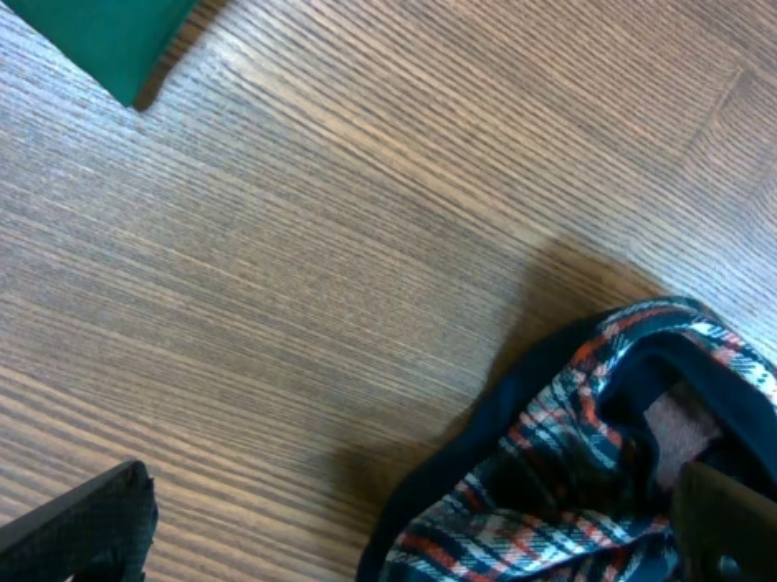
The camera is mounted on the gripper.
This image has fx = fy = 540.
How far is the fingertip position from the dark garment seen at (539,445), in centimeters? Just the number.
Answer:
11.2
How far in front of the end effector tip, along its axis, is the green garment seen at (113,33), in centimeters? Just the number.
Answer:
9.2
how much sideways and how much vertical for the gripper to target the green garment seen at (113,33)
[centimeters] Just the number. Positive means right and down.
Answer:
-8.3, -7.3
